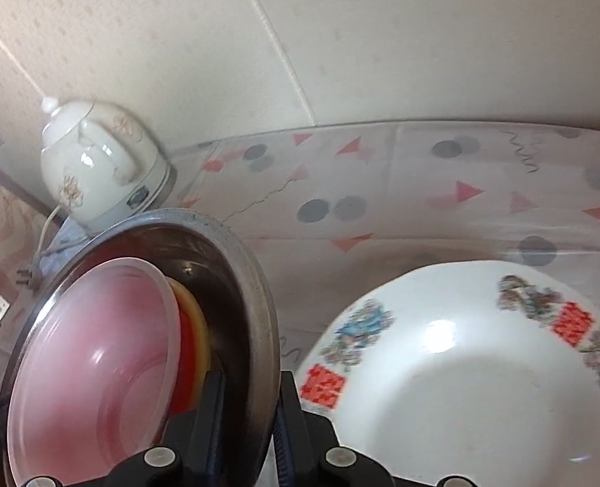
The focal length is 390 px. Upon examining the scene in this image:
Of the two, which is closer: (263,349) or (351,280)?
(263,349)

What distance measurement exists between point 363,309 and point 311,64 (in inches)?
11.88

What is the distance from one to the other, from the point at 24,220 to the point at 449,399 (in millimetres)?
760

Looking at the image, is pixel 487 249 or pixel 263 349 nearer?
pixel 263 349

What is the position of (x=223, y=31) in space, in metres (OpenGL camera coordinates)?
(-0.078, 0.242, -0.388)

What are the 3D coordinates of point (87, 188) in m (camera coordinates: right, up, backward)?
(-0.246, 0.070, -0.404)

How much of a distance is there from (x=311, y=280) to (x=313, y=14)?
0.272 m

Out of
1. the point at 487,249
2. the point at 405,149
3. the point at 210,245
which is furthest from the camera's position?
the point at 405,149

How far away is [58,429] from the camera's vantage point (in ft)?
0.472

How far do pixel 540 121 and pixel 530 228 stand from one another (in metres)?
0.188

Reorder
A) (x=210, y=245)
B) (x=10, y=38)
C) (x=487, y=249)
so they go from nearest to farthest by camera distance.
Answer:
(x=210, y=245)
(x=487, y=249)
(x=10, y=38)

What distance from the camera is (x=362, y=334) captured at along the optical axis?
8.29 inches

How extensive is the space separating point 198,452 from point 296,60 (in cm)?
41.3

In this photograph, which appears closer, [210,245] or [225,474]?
[225,474]

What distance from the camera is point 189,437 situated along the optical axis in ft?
0.271

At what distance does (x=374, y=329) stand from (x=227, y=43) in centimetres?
35.7

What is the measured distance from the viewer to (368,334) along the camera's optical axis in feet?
0.690

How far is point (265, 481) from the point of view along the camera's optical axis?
21.1cm

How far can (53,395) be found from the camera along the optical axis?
0.501 ft

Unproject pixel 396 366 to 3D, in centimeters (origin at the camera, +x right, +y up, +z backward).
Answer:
(5.6, -6.8, -20.8)

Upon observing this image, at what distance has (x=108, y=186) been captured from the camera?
415 mm

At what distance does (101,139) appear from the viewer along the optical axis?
0.356 metres

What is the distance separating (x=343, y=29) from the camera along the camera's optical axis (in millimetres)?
360
